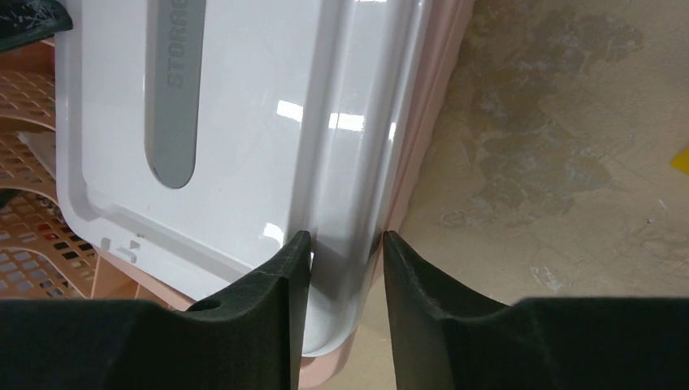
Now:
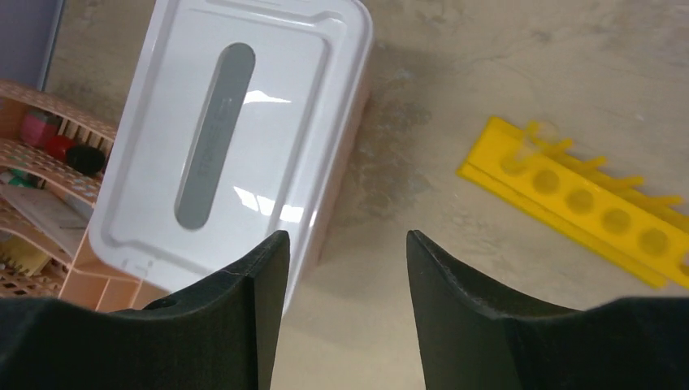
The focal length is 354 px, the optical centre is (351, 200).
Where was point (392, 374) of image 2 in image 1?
out of view
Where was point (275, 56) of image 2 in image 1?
out of view
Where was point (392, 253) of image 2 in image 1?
[516, 279]
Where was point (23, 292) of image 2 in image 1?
[74, 253]
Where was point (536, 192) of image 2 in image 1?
out of view
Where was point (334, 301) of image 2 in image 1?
hidden
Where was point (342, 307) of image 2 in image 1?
hidden
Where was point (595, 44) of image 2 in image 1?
out of view
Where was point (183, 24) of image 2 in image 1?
out of view
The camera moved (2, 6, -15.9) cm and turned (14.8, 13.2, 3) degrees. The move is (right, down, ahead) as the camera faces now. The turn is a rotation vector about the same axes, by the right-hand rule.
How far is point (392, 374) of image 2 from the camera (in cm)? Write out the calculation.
In image 1: out of view, so can't triangulate
Depth by eye ≈ 41.5 cm
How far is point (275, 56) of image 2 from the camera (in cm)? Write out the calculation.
In image 1: out of view, so can't triangulate
Depth by eye ≈ 29.6 cm
